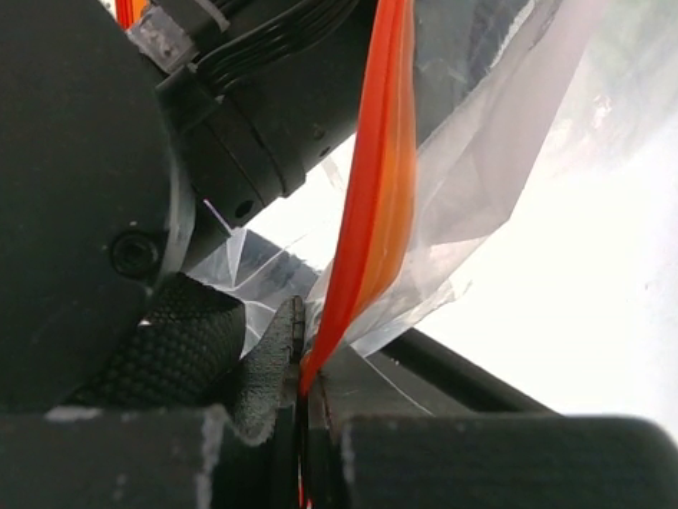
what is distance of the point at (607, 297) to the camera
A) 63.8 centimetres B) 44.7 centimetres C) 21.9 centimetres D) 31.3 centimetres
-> D
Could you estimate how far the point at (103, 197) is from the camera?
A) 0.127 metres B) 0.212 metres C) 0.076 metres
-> C
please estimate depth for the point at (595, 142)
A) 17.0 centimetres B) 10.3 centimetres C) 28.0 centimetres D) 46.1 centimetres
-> C
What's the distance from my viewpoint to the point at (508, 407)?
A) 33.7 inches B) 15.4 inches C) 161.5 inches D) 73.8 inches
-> B
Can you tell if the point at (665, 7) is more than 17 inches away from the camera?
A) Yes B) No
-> B
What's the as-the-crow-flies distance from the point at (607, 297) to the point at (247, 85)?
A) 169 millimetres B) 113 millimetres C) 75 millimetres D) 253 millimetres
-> D
